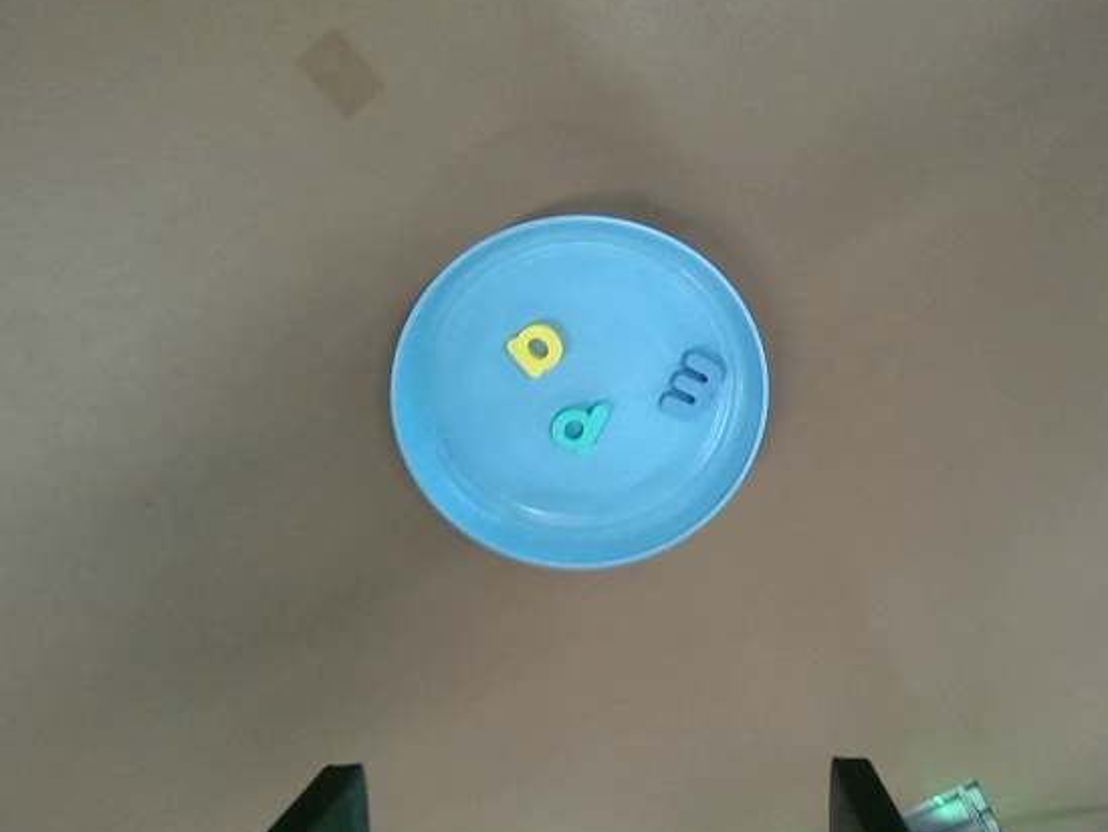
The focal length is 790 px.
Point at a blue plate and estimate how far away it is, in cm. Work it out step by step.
Pixel: (580, 374)
Opposite edges: (392, 392), (767, 392)
Apparent size = 767 − 392 = 375 px
Physical size ≈ 19.6 cm
Distance = focal length × physical size / apparent size = 790 × 19.6 / 375 = 41.3 cm
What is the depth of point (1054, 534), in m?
0.523
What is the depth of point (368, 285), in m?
0.392
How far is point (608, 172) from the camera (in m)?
0.384
